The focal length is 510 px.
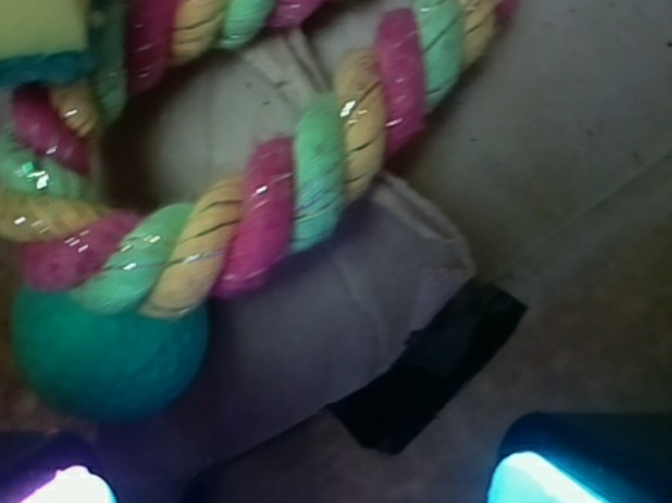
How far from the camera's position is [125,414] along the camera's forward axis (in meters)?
0.096

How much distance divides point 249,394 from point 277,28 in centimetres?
8.1

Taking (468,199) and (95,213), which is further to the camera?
(468,199)

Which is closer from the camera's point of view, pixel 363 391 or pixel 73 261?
pixel 73 261

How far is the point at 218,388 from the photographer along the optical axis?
12.1cm

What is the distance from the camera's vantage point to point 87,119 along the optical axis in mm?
88

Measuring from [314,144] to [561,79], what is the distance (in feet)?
0.195

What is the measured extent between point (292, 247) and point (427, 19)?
0.044 metres

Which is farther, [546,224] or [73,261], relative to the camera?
[546,224]

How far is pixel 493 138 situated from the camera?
0.113 meters

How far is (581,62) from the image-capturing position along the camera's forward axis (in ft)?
0.352

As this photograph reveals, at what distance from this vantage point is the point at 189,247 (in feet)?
0.254

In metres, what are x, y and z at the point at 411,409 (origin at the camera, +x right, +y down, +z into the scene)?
(0.017, 0.034, 0.110)

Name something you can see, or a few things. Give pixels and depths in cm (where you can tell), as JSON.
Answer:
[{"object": "green ball", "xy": [107, 357], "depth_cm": 8.8}, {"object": "striped rope toy", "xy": [271, 212]}]

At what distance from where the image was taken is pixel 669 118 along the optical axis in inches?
4.22

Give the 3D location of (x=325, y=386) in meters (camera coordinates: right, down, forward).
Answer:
(-0.002, 0.031, 0.117)

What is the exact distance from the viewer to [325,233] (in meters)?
0.086
